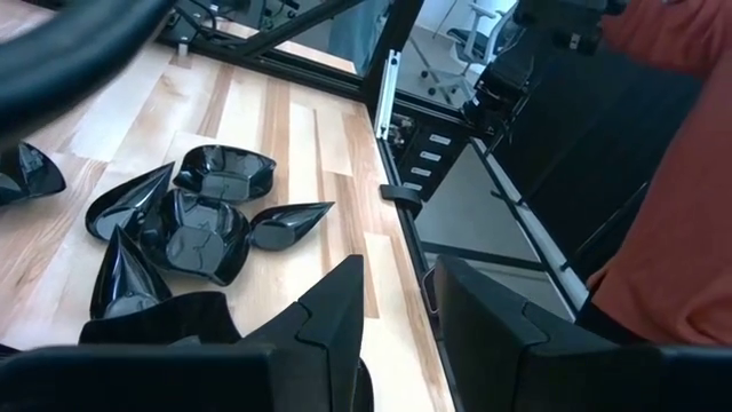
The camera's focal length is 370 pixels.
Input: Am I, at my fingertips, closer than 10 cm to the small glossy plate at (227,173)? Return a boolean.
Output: False
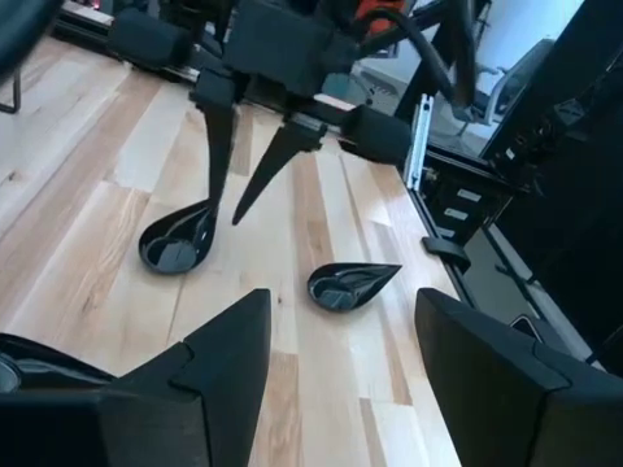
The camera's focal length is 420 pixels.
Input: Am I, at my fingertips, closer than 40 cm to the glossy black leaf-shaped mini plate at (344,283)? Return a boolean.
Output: True
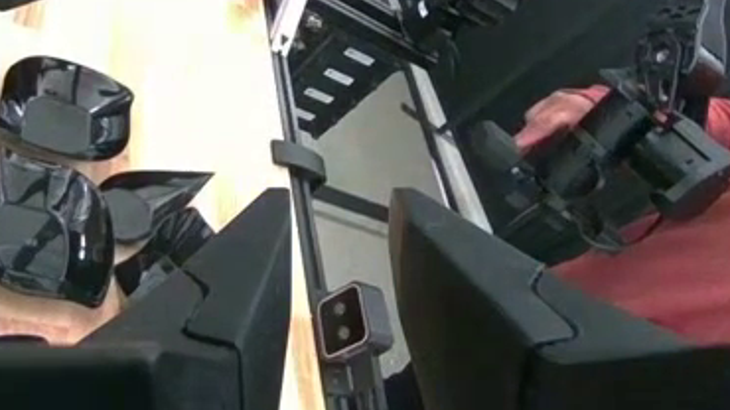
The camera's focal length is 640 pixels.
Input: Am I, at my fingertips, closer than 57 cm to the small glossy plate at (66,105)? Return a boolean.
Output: True
